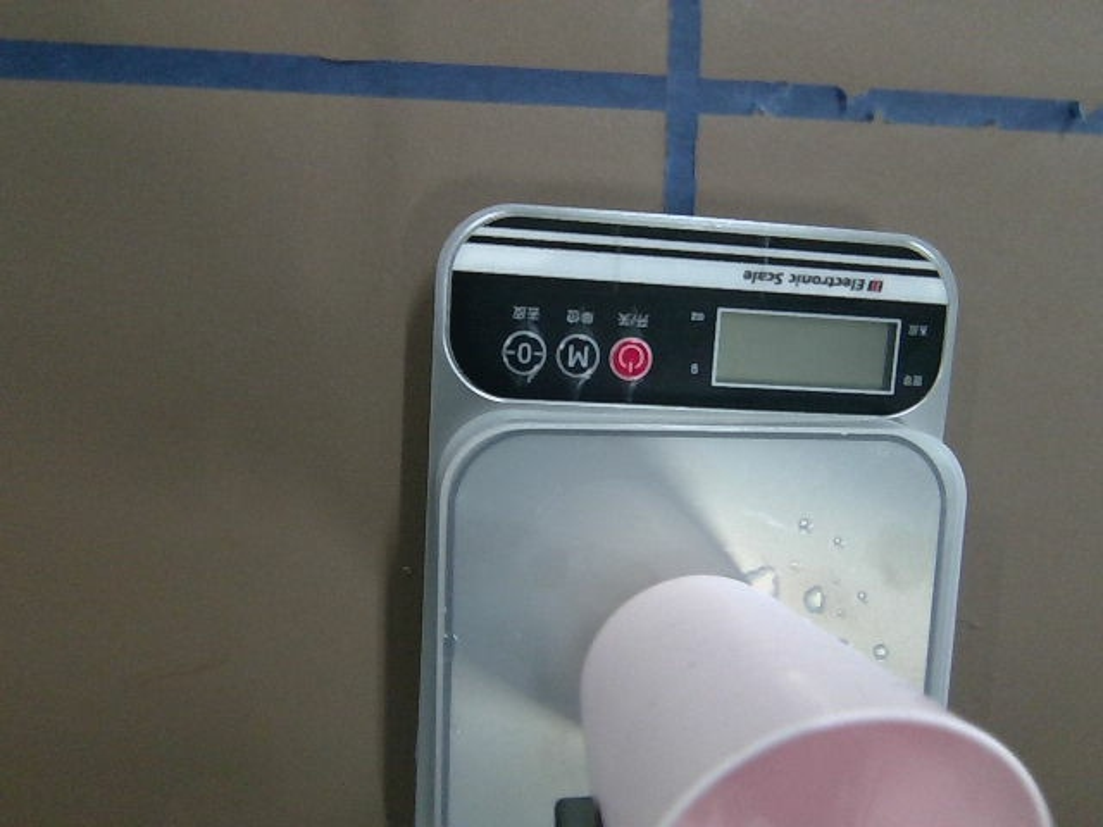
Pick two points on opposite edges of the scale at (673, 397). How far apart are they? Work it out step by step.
Actual size ~ 14.6 cm
Edge pixels: (427, 514), (961, 534)
Size in the image = sqrt((961 - 427)**2 + (534 - 514)**2) = 534 px
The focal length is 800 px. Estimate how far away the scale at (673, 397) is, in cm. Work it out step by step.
Depth = focal length * actual size / size in the image = 800 * 14.6 / 534 = 21.9 cm
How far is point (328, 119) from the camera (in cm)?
21.8
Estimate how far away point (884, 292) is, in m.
0.225
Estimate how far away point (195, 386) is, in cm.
22.2
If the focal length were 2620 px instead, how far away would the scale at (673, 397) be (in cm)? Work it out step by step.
Depth = focal length * actual size / size in the image = 2620 * 14.6 / 534 = 71.6 cm
